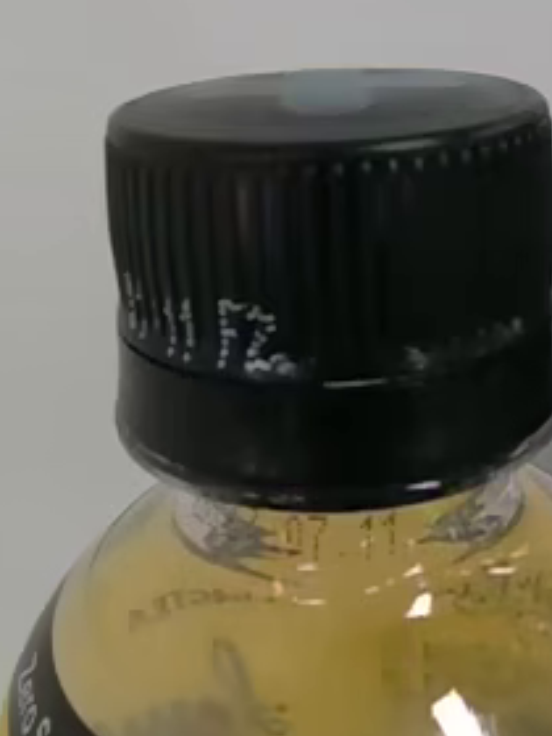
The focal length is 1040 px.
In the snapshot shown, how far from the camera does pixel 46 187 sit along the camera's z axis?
1.060 feet

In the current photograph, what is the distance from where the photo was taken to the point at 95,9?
309 mm

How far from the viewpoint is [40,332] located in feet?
1.13

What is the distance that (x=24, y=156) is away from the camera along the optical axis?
315 mm

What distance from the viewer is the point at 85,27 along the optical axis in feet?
1.01

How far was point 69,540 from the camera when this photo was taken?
0.39m

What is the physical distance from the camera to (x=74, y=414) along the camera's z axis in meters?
0.37

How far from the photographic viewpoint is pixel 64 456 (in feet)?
1.22
